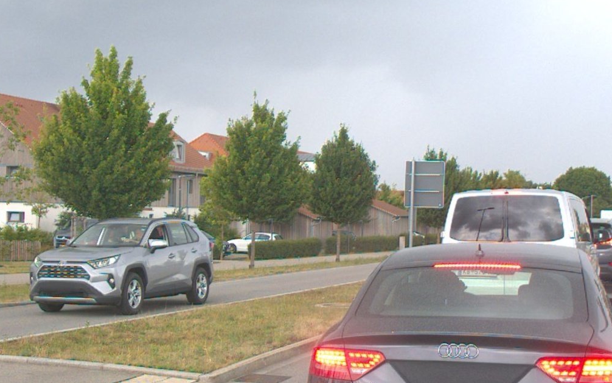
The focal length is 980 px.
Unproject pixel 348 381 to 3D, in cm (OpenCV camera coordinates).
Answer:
(20, 87, 475)

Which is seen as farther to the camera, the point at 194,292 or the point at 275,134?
the point at 275,134

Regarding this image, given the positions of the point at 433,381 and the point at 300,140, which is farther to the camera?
the point at 300,140

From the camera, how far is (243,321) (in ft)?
48.4

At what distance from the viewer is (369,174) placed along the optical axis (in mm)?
53505

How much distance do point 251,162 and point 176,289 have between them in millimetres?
22754

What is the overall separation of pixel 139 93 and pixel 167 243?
14240 mm

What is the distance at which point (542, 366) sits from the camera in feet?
14.9

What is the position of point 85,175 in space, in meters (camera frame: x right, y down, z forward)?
(-6.73, -0.46, 29.72)

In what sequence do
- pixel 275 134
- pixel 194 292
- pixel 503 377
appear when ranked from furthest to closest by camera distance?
1. pixel 275 134
2. pixel 194 292
3. pixel 503 377

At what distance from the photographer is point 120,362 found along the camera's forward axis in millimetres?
10266

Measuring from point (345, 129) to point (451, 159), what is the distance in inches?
909

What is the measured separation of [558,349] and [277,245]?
180 feet

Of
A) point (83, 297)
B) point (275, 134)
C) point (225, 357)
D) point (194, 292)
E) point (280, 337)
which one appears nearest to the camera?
point (225, 357)

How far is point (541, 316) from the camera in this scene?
4802 mm

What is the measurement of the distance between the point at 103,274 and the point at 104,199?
1387 centimetres

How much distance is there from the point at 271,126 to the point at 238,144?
1.62 m

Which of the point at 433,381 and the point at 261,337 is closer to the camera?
the point at 433,381

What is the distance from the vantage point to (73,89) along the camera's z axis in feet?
98.8

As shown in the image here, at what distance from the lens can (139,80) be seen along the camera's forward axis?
31.4 m

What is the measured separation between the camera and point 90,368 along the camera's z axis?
10.1 meters

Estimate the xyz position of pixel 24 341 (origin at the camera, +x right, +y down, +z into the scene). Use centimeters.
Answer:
(-349, 176, 1194)

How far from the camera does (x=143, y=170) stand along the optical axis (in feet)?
98.9
